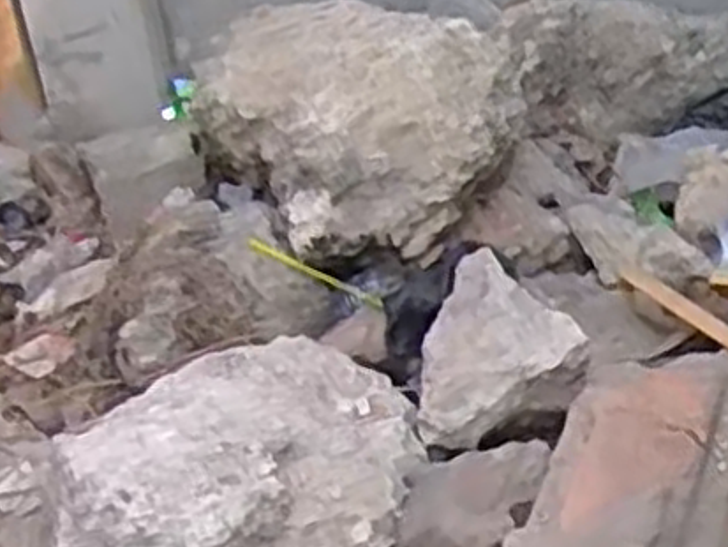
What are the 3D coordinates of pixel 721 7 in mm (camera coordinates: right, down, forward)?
(482, -357, 1575)

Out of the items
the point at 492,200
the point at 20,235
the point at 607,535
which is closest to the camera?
the point at 607,535

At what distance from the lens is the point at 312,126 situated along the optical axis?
1.27 m

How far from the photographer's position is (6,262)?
150.3 centimetres

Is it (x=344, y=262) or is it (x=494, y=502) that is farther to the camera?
(x=344, y=262)

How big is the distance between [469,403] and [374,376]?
109 millimetres

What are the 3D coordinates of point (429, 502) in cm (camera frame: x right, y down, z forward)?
(5.3, 18.6, 97.7)

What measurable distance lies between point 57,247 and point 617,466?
819 millimetres

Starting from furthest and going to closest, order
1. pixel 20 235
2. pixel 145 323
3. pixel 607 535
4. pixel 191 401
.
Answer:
1. pixel 20 235
2. pixel 145 323
3. pixel 191 401
4. pixel 607 535

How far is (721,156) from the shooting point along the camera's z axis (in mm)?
1357

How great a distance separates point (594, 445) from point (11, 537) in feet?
1.75

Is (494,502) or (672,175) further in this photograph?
(672,175)

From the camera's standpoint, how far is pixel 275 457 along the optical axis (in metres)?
0.97

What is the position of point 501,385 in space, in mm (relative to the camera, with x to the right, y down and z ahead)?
(124, 101, 1076)

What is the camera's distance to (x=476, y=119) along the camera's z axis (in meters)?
1.24

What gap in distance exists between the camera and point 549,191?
1.43m

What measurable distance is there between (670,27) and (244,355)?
0.77m

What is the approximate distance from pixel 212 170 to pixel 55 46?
1.126 ft

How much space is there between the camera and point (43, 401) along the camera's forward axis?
1.28m

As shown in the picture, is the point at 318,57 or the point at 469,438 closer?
the point at 469,438

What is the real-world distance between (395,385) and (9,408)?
42.1 centimetres

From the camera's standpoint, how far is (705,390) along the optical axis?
3.230ft

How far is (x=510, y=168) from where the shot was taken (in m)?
1.37
